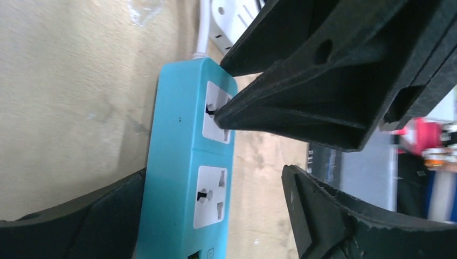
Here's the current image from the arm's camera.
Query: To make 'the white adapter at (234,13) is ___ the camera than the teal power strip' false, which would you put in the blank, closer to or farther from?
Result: Closer to
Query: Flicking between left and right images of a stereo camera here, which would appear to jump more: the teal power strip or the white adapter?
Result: The teal power strip
